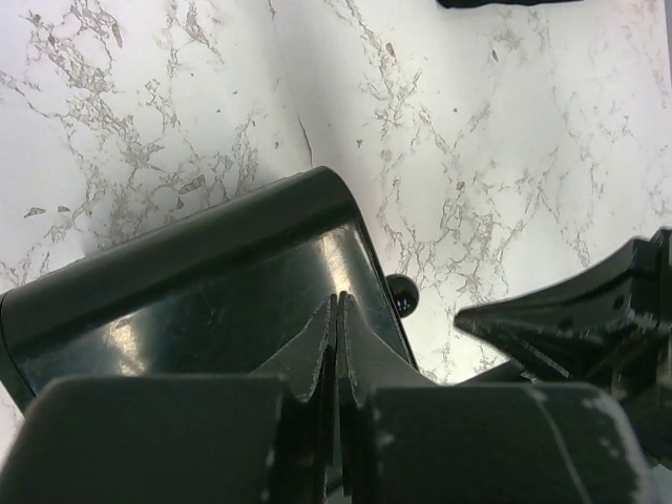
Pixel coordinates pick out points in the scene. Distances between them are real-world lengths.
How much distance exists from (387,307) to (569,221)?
0.39 metres

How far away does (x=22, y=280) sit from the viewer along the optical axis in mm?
339

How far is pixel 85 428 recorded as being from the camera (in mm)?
32

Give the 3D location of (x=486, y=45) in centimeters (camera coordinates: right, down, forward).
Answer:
(16.0, -23.1, 45.3)

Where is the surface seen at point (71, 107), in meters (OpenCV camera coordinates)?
(-0.223, -0.121, 0.336)

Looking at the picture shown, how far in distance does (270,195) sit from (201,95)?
0.643ft

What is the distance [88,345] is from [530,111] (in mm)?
494

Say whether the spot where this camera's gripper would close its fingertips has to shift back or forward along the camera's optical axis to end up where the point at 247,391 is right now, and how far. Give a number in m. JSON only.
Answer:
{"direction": "back", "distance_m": 0.116}

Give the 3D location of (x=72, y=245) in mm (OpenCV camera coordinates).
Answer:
(-229, -7, 348)

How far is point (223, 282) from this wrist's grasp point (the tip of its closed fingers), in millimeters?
84

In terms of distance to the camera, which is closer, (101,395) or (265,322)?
(101,395)

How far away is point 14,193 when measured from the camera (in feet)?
1.08

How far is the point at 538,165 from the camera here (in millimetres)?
493

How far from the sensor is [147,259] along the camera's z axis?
0.21m

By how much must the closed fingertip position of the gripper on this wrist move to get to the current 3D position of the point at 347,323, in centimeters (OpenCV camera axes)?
(0.3, 0.1, -3.4)

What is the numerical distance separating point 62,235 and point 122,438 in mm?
383

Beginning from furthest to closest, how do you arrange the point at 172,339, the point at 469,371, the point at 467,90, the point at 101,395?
the point at 469,371, the point at 467,90, the point at 172,339, the point at 101,395

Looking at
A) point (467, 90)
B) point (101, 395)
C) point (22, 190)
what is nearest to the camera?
point (101, 395)

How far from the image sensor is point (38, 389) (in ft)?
0.61

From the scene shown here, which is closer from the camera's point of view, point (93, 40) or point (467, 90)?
point (93, 40)

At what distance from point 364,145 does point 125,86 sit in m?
0.22

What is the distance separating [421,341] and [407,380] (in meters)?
0.41

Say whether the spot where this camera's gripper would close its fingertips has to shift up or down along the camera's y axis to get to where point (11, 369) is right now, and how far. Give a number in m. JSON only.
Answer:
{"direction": "down", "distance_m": 0.033}

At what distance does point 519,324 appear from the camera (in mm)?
240

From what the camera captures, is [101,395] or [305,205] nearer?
[101,395]

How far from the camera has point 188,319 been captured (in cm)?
20.6

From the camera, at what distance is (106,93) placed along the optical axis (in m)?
0.34
